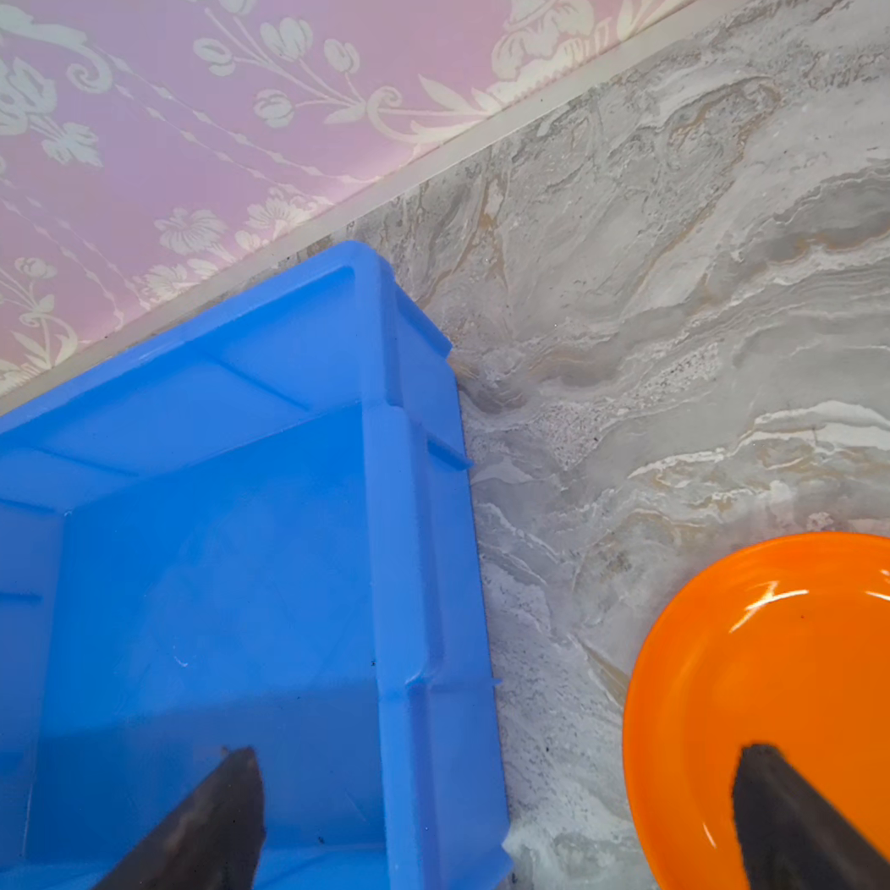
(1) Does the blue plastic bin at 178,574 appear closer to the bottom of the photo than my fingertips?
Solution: No.
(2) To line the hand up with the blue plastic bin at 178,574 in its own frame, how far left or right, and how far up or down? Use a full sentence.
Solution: Aligning the claw with the blue plastic bin at 178,574 in the tool frame takes 19.8 centimeters left and 14.0 centimeters down.
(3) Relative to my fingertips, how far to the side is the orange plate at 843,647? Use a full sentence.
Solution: Compared with the fingertips, the orange plate at 843,647 sits off to the side by 13.1 centimeters right.
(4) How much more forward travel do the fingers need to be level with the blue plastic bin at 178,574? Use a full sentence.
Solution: For the fingertips to be even with the blue plastic bin at 178,574, the arm must advance 23.2 centimeters.
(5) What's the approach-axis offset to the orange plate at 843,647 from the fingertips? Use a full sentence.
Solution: The remaining forward travel before the fingers are even with the orange plate at 843,647 is 9.6 centimeters.
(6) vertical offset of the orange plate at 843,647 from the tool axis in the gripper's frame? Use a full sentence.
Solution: The TCP, moving up or down in the gripper's own frame to center on the orange plate at 843,647, needs to go 6.8 centimeters down.
